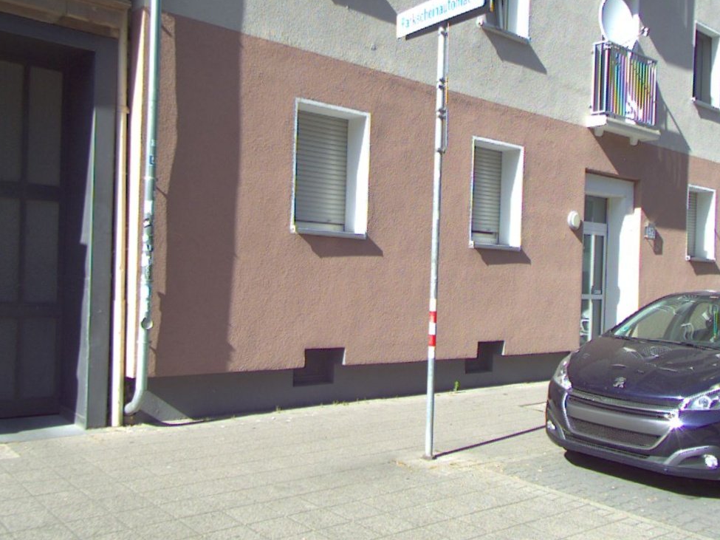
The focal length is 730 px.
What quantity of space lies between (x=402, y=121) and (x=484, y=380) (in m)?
3.66

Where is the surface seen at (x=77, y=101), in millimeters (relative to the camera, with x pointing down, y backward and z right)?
(-1571, -6987, -2741)

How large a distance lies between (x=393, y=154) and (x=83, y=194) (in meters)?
3.63

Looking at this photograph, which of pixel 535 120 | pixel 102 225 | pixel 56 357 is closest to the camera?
pixel 102 225

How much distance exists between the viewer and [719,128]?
46.2 feet

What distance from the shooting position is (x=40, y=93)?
697 centimetres

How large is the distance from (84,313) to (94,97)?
1924 mm

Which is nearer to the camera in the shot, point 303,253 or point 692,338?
point 692,338

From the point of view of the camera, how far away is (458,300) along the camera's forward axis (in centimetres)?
958

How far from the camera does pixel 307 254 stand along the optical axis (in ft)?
26.1

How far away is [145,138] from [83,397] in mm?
2388

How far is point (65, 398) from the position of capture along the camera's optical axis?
7.14m

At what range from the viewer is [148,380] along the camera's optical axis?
6.63 metres

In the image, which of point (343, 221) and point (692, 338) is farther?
point (343, 221)

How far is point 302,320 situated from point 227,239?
4.06 feet

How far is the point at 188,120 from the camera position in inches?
275

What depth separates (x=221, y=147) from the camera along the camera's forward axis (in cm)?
725

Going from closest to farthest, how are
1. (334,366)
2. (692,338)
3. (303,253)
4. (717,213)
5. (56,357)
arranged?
(692,338)
(56,357)
(303,253)
(334,366)
(717,213)

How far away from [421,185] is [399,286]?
48.3 inches

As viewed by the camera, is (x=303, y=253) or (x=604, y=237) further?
(x=604, y=237)

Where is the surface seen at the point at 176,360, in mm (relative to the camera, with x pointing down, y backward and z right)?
(840, -6945, -1764)

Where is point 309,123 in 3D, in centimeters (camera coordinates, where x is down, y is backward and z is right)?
(-160, -833, -58)

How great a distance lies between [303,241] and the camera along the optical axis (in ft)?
25.9
